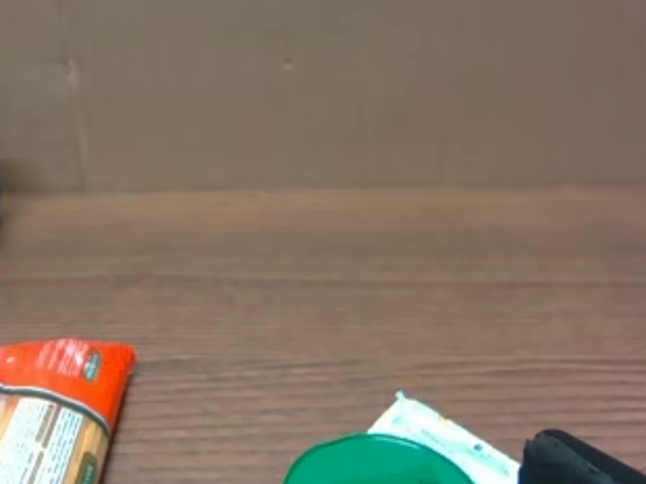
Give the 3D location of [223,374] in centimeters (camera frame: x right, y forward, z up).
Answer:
(-5.9, 39.4, -7.8)

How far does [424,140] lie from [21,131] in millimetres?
374

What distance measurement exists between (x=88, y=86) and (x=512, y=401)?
431mm

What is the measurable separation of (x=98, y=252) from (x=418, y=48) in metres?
0.319

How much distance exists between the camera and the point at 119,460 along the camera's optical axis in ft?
1.082

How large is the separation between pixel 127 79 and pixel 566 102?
0.384 metres

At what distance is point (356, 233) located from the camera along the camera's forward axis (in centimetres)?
55.5

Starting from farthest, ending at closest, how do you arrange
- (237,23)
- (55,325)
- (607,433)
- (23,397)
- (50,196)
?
(50,196), (237,23), (55,325), (607,433), (23,397)

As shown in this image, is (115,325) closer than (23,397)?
No

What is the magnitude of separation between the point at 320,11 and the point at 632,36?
25.8 centimetres

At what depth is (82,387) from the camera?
1.076 feet

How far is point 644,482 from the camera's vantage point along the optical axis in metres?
0.082

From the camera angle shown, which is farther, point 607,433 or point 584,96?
point 584,96

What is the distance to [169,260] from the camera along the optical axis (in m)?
0.508

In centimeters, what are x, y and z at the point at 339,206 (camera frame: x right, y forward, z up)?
(1.2, 59.9, 3.1)

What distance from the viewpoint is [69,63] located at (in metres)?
0.570

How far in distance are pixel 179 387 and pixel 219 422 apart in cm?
3.6

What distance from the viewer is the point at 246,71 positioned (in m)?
0.588

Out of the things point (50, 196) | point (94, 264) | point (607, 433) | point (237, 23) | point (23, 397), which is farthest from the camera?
point (50, 196)

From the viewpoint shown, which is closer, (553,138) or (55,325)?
(55,325)

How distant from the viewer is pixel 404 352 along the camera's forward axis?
42.1 cm

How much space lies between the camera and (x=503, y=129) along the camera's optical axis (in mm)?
631

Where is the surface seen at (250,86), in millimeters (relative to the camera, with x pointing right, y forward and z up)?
(-65, 594, 139)
